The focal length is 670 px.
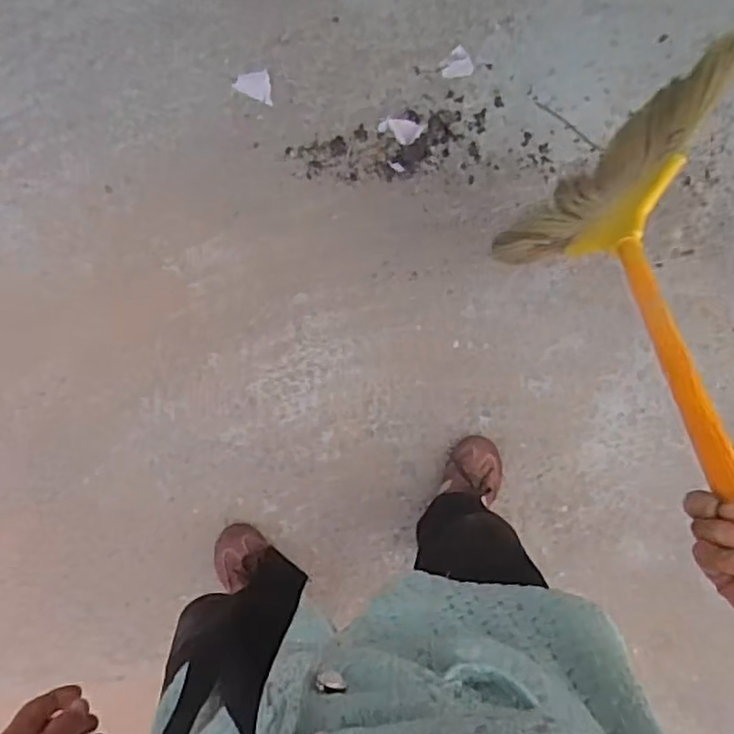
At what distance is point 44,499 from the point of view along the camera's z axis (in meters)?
1.116

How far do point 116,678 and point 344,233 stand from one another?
0.846 meters

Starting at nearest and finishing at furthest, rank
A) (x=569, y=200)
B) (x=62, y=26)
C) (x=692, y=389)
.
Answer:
(x=692, y=389), (x=569, y=200), (x=62, y=26)

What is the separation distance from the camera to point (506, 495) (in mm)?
1169

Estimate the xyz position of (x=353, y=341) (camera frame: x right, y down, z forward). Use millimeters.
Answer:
(-23, -43, 1138)

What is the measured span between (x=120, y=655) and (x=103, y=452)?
34.5cm

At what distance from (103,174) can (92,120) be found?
8.9 cm

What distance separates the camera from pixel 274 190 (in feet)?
3.723

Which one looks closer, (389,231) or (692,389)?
(692,389)

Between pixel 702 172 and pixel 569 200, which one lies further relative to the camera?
pixel 702 172

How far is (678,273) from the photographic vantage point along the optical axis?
3.849 ft

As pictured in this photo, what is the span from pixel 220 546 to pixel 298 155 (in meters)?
0.666

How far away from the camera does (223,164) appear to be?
112.0 centimetres

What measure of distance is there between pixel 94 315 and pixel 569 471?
85.2cm

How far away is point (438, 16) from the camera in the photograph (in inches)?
44.96

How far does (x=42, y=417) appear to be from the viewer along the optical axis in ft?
3.654

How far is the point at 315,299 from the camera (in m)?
1.121

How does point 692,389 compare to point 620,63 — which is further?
point 620,63

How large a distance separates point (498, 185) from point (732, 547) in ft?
2.809

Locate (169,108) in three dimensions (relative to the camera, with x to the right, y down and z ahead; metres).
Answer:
(-0.326, -0.427, 1.106)

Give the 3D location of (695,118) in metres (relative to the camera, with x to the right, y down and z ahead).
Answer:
(0.393, -0.297, 0.801)

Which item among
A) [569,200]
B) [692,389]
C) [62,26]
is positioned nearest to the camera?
[692,389]

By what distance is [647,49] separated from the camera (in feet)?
3.857
